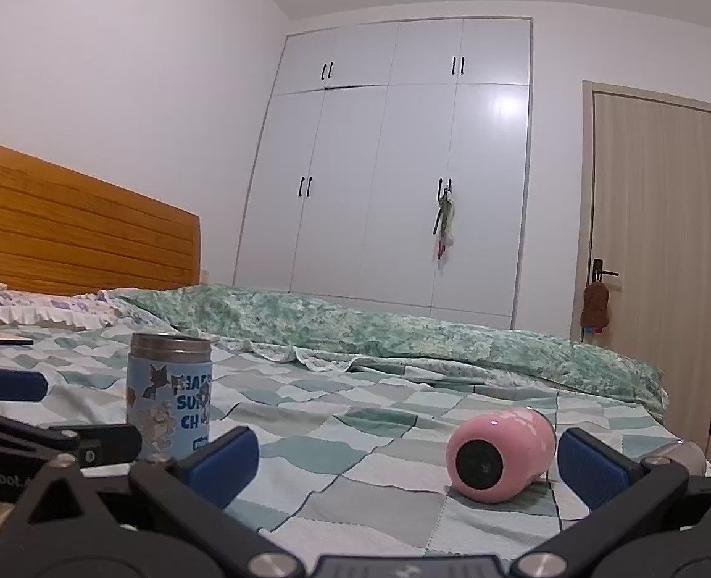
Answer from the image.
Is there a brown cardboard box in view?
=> nope
Estimate how far from the lens the pink cup is. Measure in centimeters. No need to be exact. Say it as you would aloud.
=> thirty-six centimetres
Estimate how far from the lens point [17, 314] is. Measure in centimeters. No need to be exact. Say it as you would aloud.
=> one hundred six centimetres
Figure out whether point [30, 244] or point [308, 402] is nearer the camera.
=> point [308, 402]
